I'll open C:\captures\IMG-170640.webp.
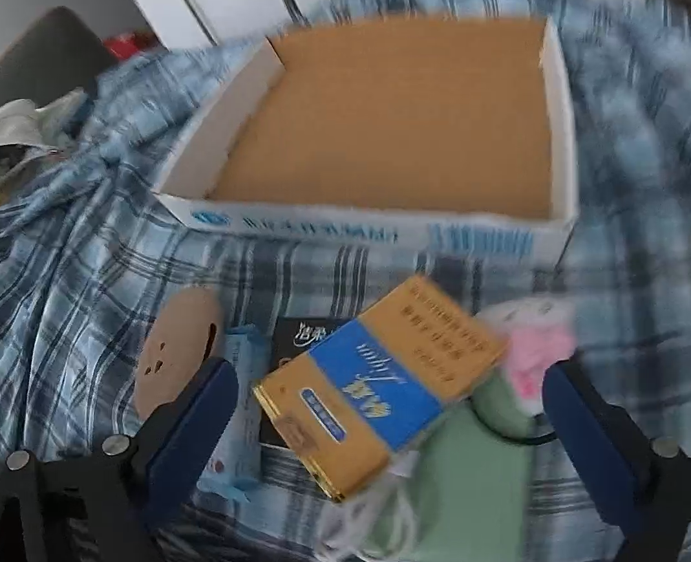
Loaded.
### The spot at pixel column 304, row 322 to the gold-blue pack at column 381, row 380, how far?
60mm

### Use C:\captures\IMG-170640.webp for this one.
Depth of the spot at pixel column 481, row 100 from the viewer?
237mm

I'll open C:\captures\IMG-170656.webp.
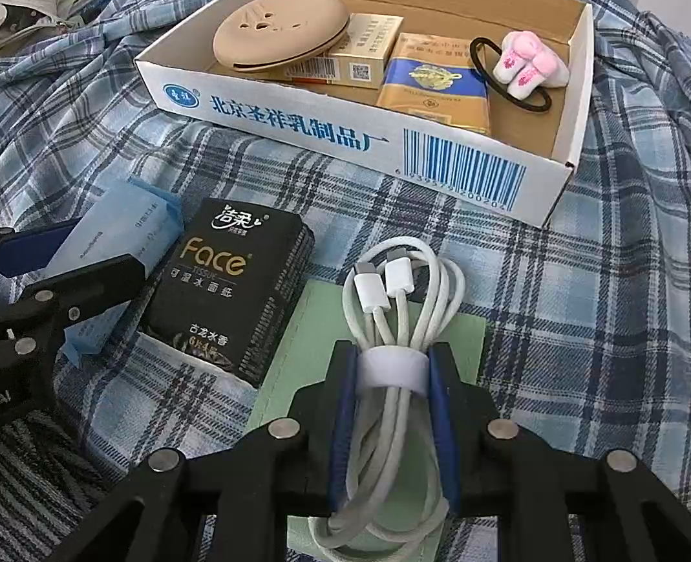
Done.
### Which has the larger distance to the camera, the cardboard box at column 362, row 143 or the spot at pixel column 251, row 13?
the spot at pixel column 251, row 13

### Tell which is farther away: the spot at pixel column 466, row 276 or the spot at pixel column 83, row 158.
the spot at pixel column 83, row 158

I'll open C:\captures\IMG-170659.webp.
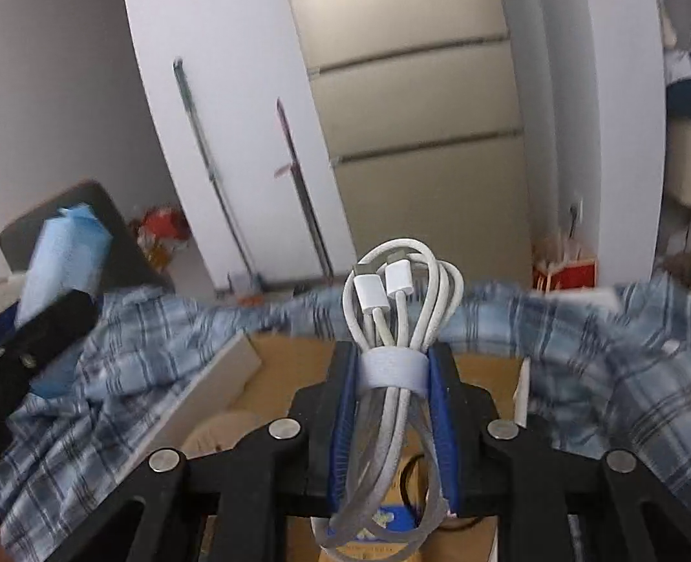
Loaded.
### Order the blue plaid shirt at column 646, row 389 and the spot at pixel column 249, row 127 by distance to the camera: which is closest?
the blue plaid shirt at column 646, row 389

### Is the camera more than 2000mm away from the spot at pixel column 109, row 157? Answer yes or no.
yes

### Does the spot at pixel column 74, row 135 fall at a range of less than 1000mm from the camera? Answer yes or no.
no

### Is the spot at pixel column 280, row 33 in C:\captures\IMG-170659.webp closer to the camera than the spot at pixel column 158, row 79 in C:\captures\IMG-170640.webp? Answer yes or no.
no

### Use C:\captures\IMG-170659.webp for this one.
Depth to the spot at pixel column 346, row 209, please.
1105mm

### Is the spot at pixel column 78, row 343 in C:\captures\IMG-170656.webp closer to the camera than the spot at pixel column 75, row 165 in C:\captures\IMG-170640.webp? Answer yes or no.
yes

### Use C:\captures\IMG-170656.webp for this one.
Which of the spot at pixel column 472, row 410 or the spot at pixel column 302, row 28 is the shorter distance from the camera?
the spot at pixel column 472, row 410

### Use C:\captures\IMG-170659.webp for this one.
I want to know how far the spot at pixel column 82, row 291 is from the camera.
135mm

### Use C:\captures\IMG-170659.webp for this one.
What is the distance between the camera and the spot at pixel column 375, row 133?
976mm

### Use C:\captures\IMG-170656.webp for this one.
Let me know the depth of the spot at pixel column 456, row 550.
102mm

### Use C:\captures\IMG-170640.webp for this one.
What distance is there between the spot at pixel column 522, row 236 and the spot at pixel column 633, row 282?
69mm

